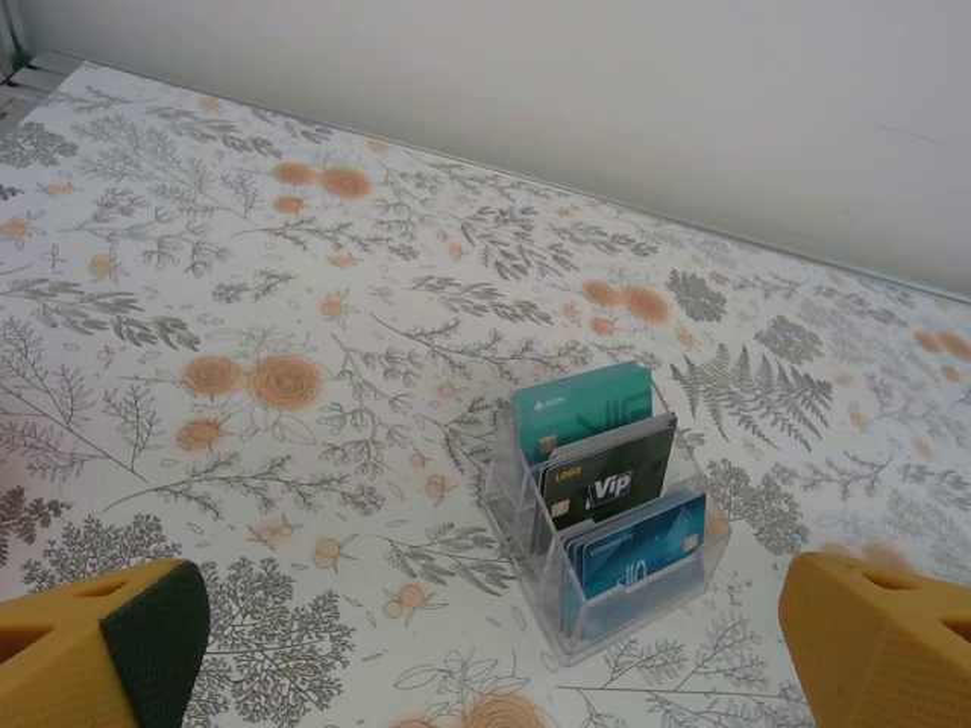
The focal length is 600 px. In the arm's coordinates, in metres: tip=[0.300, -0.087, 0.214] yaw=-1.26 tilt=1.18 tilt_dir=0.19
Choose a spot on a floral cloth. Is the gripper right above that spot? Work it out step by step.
Floral cloth: pixel (275, 319)
Going straight down, the gripper lands: below the image
Error right in the image ≈ -0.081 m
Error up in the image ≈ 0.235 m
Image right, in the arm's axes = (cos(yaw), sin(yaw)) = (cos(-1.26), sin(-1.26)) = (0.306, -0.952)
Image up, in the arm's axes = (-sin(yaw), cos(yaw)) = (0.952, 0.306)
Move = error right · image right + error up · image up = -0.081 · (0.306, -0.952) + 0.235 · (0.952, 0.306) = (0.199, 0.149) m
New position = tip + move = (0.300, -0.087) + (0.199, 0.149) = (0.499, 0.062) m
Distance to move = √(0.199² + 0.149²) = 0.249 m
Lined up (within 0.02 m)? 0.249 ≥ 0.02, so no
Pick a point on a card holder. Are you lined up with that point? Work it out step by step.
Card holder: pixel (578, 625)
Going straight down, the gripper lands: below the image
Error right in the image ≈ 0.095 m
Error up in the image ≈ 0.057 m
Image right, in the arm's axes = (cos(yaw), sin(yaw)) = (cos(-1.26), sin(-1.26)) = (0.306, -0.952)
Image up, in the arm's axes = (-sin(yaw), cos(yaw)) = (0.952, 0.306)
Move = error right · image right + error up · image up = 0.095 · (0.306, -0.952) + 0.057 · (0.952, 0.306) = (0.083, -0.073) m
New position = tip + move = (0.300, -0.087) + (0.083, -0.073) = (0.383, -0.160) m
Distance to move = √(0.083² + (-0.073)²) = 0.111 m
Lined up (within 0.02 m)? 0.111 ≥ 0.02, so no
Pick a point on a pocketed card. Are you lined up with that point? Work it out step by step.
Pocketed card: pixel (568, 410)
Going straight down, the gripper lands: below the image
Error right in the image ≈ 0.085 m
Error up in the image ≈ 0.153 m
Image right, in the arm's axes = (cos(yaw), sin(yaw)) = (cos(-1.26), sin(-1.26)) = (0.306, -0.952)
Image up, in the arm's axes = (-sin(yaw), cos(yaw)) = (0.952, 0.306)
Move = error right · image right + error up · image up = 0.085 · (0.306, -0.952) + 0.153 · (0.952, 0.306) = (0.172, -0.034) m
New position = tip + move = (0.300, -0.087) + (0.172, -0.034) = (0.472, -0.121) m
Distance to move = √(0.172² + (-0.034)²) = 0.175 m
Lined up (within 0.02 m)? 0.175 ≥ 0.02, so no
